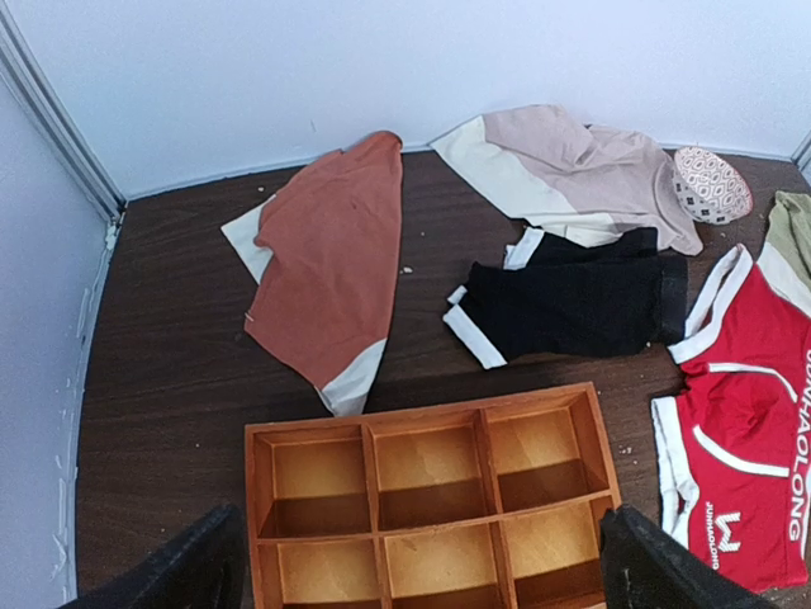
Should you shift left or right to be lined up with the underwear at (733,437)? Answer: The underwear at (733,437)? right.
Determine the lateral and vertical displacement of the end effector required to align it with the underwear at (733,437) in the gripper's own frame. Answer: You'd move 0.299 m right and 0.153 m down.
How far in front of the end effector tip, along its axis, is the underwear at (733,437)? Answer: Estimated 0.185 m.
